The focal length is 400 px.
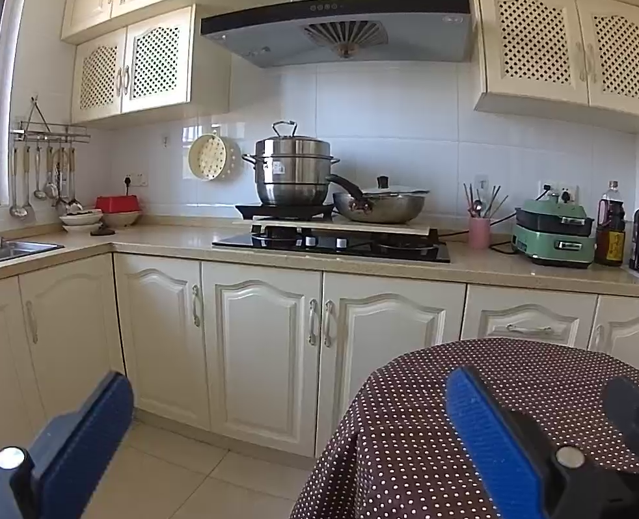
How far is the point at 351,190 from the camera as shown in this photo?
1.138m

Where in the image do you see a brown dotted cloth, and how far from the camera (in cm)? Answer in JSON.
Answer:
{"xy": [421, 471], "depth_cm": 38.4}

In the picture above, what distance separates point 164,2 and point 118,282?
1.169 m

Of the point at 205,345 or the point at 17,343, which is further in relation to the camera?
the point at 205,345

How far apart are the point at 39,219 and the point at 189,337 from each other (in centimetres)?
100.4

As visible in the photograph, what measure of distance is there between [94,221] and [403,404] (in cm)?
166.8

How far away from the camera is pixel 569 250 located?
1036 mm

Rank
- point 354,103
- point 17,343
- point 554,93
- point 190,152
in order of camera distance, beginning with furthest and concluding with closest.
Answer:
point 190,152, point 354,103, point 554,93, point 17,343

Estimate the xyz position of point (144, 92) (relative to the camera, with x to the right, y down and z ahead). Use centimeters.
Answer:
(-74.8, -73.3, 151.8)

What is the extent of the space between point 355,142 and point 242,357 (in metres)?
0.964

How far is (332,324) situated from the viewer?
3.832 ft

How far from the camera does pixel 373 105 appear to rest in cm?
156.9

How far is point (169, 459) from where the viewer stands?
1303 mm

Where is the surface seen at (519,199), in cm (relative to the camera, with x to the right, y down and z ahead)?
(80.2, -23.8, 144.9)

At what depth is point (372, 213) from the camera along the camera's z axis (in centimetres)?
124.3

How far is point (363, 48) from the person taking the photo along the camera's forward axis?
1.394 metres

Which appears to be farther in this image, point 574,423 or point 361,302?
point 361,302

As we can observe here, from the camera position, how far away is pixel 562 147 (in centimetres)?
136.2
